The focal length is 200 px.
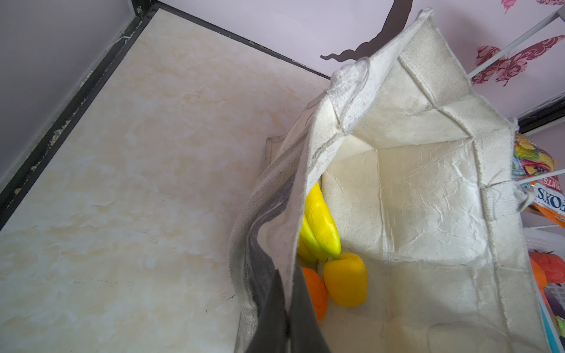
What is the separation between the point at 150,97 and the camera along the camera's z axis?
0.372 meters

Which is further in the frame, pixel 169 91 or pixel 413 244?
pixel 169 91

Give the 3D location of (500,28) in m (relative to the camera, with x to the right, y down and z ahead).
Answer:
(0.530, -0.321, 0.481)

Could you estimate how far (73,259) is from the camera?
0.825 ft

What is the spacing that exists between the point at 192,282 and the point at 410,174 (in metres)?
0.351

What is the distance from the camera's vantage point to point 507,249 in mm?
229

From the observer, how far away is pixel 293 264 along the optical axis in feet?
0.261

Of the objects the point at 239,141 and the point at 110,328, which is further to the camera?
the point at 239,141

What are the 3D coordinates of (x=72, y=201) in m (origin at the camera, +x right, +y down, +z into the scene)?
(-0.294, 0.042, 0.273)

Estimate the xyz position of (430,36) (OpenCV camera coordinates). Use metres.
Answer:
(0.109, -0.093, 0.148)

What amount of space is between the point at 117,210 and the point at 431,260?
1.493 ft

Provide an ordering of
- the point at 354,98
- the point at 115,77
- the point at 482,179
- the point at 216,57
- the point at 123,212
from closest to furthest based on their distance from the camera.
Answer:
the point at 354,98 < the point at 482,179 < the point at 123,212 < the point at 115,77 < the point at 216,57

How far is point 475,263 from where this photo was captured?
24.9 cm

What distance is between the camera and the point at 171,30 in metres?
0.451

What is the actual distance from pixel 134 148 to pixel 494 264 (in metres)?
0.529

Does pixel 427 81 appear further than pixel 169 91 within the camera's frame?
No

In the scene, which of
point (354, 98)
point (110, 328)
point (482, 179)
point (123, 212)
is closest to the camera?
point (354, 98)

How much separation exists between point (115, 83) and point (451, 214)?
57.5 centimetres

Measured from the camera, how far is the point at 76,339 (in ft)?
0.748

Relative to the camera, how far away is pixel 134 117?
34.7 centimetres

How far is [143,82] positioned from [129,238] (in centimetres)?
27.2

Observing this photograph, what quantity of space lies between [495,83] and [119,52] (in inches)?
39.54

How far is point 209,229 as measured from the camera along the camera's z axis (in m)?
0.318
